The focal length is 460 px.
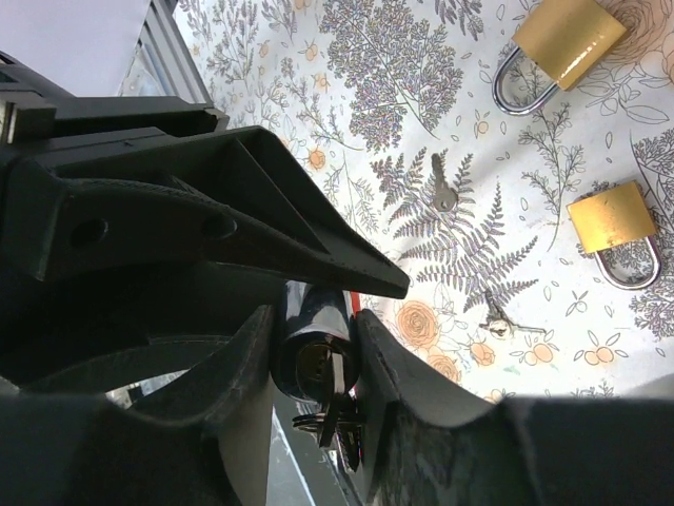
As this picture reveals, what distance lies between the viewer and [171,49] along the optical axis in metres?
0.57

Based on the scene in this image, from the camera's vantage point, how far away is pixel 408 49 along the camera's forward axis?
0.34 metres

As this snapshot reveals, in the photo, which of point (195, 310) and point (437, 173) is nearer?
point (195, 310)

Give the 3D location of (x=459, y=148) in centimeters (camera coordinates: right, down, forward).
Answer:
(8.6, -7.4, 32.6)

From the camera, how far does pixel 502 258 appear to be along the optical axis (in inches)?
12.47

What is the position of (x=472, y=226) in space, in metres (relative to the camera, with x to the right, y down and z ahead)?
(0.096, -0.019, 0.328)

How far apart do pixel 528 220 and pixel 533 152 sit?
4.4 centimetres

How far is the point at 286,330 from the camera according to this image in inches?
4.89

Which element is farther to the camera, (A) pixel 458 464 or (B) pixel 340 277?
(B) pixel 340 277

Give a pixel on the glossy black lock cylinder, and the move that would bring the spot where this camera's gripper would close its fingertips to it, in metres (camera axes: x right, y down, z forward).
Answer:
(301,339), offset (-0.003, 0.003, -0.030)

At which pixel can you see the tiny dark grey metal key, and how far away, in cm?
[330, 370], 11.5 cm

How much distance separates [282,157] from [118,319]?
3.11 inches

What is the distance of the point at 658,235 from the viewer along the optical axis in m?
0.25

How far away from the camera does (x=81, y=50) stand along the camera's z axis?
23.66 inches

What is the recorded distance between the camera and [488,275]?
1.069ft

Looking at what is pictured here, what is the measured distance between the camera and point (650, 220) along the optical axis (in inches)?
9.75

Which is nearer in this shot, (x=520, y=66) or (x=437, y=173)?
(x=520, y=66)

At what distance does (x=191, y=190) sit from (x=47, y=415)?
9.2cm

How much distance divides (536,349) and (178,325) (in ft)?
0.84
